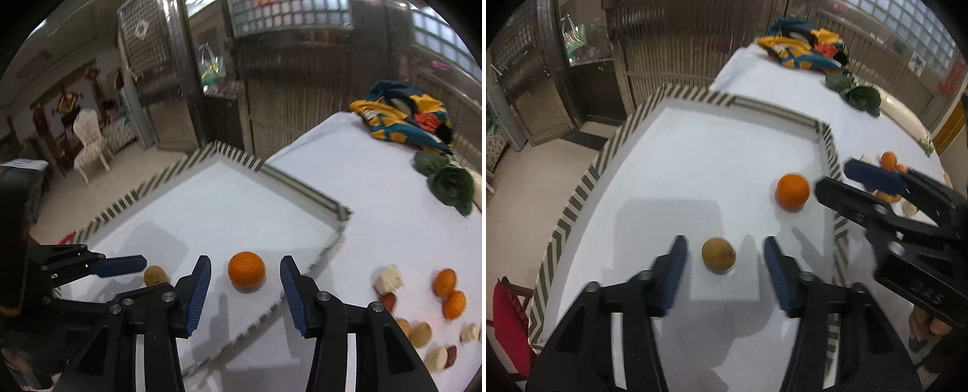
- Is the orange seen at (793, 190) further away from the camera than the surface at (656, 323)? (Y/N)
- Y
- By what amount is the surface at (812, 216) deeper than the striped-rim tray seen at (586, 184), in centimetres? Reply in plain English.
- Around 4cm deeper.
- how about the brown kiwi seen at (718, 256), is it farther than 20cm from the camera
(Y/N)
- N
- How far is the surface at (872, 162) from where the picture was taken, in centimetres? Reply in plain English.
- The surface at (872, 162) sits about 23cm away.
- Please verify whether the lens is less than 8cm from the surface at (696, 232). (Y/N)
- N
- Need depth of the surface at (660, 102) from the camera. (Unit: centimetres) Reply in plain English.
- It's 21cm away.
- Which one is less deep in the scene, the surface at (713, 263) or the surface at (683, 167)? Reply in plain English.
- The surface at (713, 263) is closer.
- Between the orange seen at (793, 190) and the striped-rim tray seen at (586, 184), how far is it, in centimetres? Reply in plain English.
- approx 18cm
